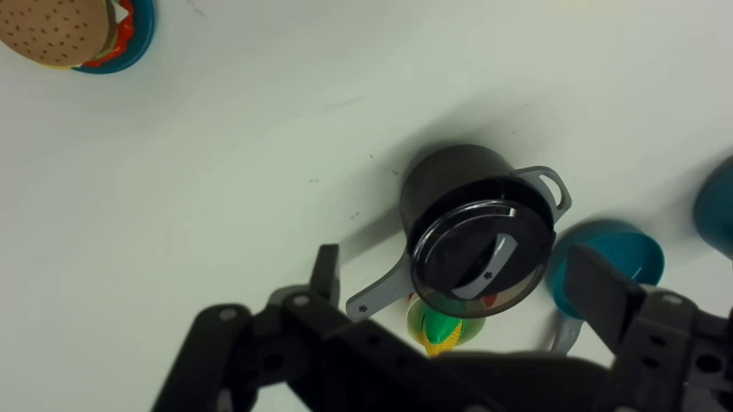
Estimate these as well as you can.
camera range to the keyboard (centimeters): Not in view
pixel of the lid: (458,245)
